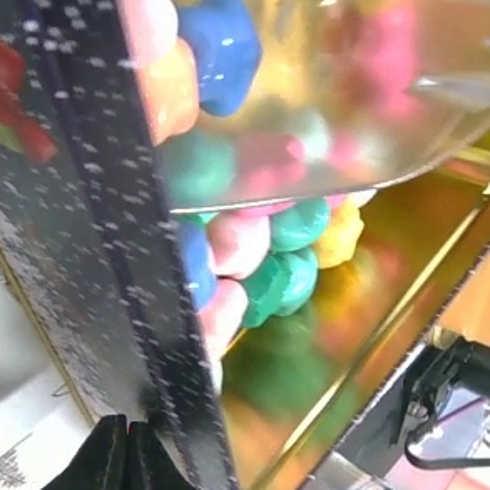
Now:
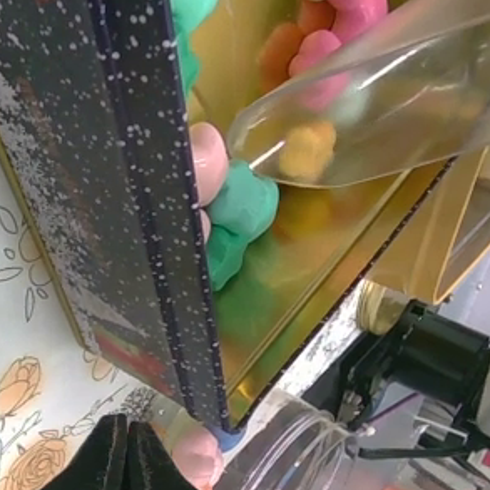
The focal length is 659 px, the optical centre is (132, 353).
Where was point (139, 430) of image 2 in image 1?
on the gripper
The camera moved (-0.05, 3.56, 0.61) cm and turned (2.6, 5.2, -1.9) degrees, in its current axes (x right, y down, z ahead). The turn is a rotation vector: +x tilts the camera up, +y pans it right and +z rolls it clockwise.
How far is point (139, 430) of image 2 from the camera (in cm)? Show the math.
Same point in image 1: it moves with the camera, so can't triangulate
Estimated depth ~ 13.4 cm
